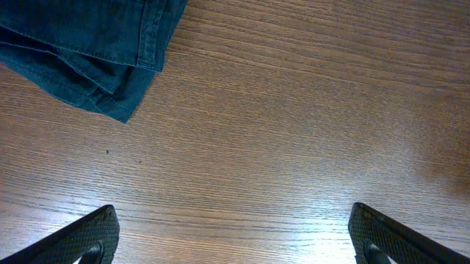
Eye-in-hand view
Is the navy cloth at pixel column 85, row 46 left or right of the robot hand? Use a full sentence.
In the photo, the navy cloth at pixel column 85, row 46 is found to the left of the gripper.
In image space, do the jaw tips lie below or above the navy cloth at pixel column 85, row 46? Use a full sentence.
In the camera image, the jaw tips are below the navy cloth at pixel column 85, row 46.
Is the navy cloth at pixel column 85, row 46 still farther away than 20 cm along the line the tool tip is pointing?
no
